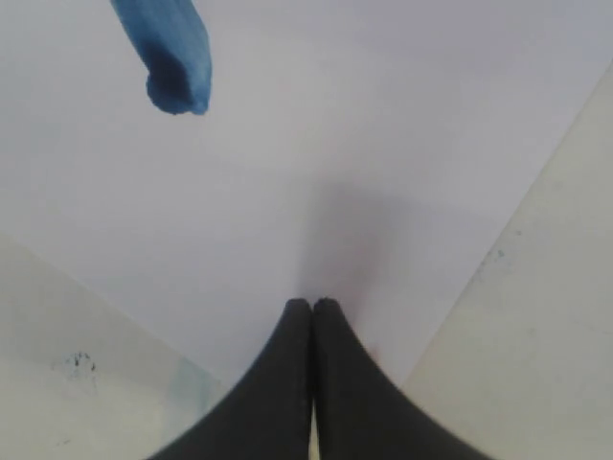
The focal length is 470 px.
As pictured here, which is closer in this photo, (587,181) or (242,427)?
(242,427)

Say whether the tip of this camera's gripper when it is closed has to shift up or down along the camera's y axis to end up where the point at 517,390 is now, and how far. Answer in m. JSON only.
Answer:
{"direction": "down", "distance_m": 0.018}

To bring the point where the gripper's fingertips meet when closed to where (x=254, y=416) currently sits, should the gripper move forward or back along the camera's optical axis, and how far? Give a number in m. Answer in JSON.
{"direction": "back", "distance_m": 0.051}

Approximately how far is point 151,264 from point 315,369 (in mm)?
59

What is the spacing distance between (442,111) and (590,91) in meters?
0.044

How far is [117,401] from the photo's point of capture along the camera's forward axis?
126 mm

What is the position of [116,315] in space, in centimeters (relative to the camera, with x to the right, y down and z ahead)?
(-5.1, 2.9, 12.8)

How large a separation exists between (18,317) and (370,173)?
0.103m

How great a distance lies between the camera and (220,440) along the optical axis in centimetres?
6.3

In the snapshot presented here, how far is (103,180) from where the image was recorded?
0.433 feet

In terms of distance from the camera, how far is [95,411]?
0.411 feet

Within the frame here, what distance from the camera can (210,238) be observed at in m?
0.131

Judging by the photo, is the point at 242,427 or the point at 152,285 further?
the point at 152,285

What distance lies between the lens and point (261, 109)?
136mm

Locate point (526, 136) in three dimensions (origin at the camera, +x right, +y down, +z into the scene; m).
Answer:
(0.064, -0.021, 0.138)

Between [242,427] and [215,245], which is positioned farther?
[215,245]

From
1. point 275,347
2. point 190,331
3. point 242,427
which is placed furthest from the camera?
point 190,331

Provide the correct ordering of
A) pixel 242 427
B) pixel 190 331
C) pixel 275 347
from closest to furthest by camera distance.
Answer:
1. pixel 242 427
2. pixel 275 347
3. pixel 190 331

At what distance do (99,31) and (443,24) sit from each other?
0.100 m

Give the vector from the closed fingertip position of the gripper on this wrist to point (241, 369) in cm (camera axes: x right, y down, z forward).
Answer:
(-1.9, 1.2, 0.9)

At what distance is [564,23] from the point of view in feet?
0.466

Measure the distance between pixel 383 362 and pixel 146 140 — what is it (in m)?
0.091

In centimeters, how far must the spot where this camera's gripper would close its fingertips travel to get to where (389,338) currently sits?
2.5

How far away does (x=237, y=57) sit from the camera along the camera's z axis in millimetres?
137

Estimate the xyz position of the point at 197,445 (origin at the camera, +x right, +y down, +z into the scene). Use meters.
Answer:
(-0.014, 0.030, 0.061)

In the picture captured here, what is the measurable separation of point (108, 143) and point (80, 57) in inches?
1.03

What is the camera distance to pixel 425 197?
135 millimetres
